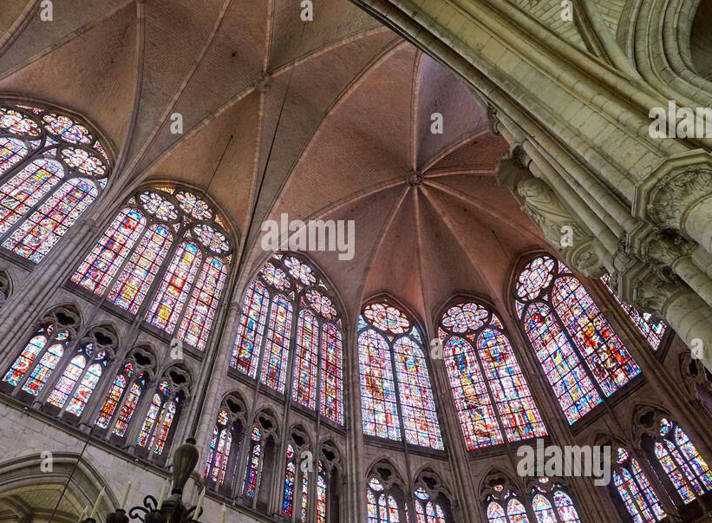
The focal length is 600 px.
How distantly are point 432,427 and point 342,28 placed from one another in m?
11.1

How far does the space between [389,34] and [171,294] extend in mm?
9166

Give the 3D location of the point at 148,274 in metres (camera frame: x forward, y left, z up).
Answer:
(14.08, 5.03, -0.32)

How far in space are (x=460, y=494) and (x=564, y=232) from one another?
31.0ft

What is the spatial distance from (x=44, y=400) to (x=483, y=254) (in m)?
13.8

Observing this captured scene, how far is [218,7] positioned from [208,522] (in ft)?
44.2

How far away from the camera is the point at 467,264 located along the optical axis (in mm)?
19738

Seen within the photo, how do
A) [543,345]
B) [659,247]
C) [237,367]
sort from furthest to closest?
[543,345] > [237,367] > [659,247]

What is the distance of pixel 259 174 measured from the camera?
1746cm

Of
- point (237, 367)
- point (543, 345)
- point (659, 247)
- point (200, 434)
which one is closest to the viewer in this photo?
point (659, 247)

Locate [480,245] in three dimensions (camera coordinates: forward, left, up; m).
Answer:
(19.63, -3.95, 0.51)

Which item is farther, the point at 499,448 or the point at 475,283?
the point at 475,283

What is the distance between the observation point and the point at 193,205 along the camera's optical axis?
1720cm

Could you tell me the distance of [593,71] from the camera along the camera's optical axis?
659 centimetres

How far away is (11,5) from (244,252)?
874 centimetres

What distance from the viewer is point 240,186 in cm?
1758

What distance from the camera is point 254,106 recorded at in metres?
17.7

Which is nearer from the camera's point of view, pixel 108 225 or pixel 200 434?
pixel 200 434

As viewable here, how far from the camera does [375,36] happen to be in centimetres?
1662

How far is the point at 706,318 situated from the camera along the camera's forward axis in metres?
5.22

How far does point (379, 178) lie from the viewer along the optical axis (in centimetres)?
1905

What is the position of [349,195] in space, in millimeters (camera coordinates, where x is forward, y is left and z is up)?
(18781, 225, 2048)

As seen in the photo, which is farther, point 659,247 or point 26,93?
point 26,93
